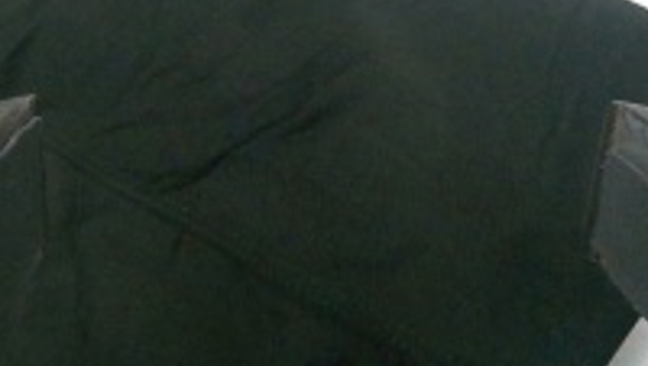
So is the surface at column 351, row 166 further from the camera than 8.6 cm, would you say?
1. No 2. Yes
2
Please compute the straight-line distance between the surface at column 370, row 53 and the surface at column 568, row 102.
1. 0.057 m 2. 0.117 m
1
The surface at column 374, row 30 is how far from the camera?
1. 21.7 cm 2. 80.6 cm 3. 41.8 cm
1
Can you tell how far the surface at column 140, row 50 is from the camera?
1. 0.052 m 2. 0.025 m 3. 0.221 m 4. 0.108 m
3
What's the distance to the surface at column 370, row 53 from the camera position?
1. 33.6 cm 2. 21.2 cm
2
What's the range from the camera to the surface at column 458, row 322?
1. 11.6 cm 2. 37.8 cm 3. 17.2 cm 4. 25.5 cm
3
